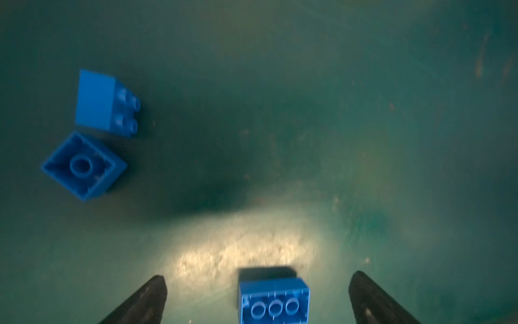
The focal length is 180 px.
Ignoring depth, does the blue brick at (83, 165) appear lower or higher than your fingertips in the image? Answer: higher
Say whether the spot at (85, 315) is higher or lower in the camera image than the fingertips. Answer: lower
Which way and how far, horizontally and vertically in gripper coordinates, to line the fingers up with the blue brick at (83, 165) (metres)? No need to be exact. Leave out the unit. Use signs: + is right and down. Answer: [-0.12, -0.04]
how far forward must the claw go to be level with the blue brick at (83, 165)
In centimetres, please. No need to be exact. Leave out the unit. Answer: 6
